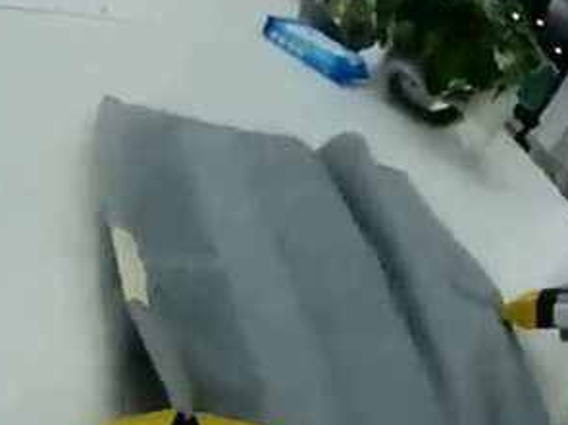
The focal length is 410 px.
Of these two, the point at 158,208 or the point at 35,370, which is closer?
the point at 35,370

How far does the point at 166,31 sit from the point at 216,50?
6.6 cm

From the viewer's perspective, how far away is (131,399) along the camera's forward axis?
0.464 feet

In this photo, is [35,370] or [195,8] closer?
[35,370]

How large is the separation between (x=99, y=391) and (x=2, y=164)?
142 mm

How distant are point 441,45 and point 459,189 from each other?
0.761 ft

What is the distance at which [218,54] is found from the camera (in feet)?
1.513

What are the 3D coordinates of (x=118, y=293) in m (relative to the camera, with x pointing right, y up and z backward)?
(-0.075, -0.037, -0.173)

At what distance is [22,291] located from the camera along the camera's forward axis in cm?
14.7

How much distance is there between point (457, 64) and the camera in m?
0.585

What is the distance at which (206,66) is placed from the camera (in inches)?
16.39

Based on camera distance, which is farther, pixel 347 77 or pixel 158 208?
pixel 347 77

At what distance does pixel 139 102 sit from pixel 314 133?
18.4 cm

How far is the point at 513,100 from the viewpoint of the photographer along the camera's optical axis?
680 mm

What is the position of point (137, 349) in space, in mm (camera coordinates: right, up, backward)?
(-60, -58, -159)

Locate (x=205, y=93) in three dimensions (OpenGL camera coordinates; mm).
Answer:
(-69, 111, -364)

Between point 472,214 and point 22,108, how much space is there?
1.705ft

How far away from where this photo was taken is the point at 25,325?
0.451ft

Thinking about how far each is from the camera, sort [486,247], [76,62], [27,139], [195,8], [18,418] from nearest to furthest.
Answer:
[18,418] → [27,139] → [76,62] → [486,247] → [195,8]

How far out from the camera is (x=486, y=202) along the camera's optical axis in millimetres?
592

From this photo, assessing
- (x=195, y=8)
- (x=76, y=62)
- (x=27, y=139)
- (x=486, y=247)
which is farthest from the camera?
(x=195, y=8)

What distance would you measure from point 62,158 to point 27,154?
0.022 m

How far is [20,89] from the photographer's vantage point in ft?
0.797
